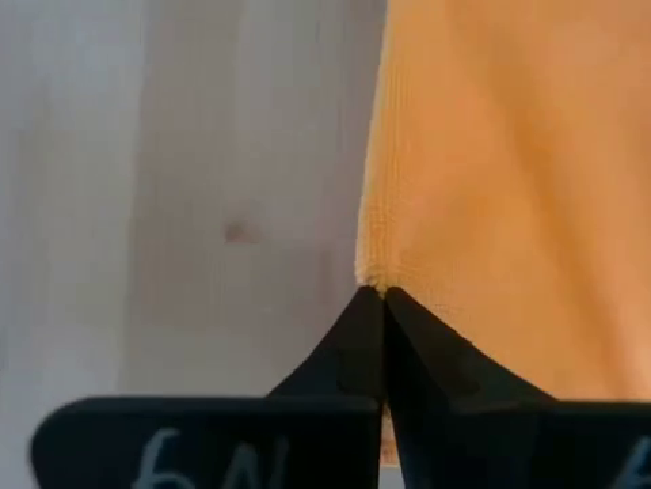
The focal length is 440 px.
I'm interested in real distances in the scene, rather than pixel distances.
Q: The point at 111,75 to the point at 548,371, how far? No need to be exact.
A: Approximately 0.22 m.
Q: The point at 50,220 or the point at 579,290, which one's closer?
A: Should be the point at 579,290.
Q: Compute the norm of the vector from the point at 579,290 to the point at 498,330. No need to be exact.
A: Straight line: 0.03 m.
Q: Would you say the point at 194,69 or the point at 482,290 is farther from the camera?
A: The farther one is the point at 194,69.
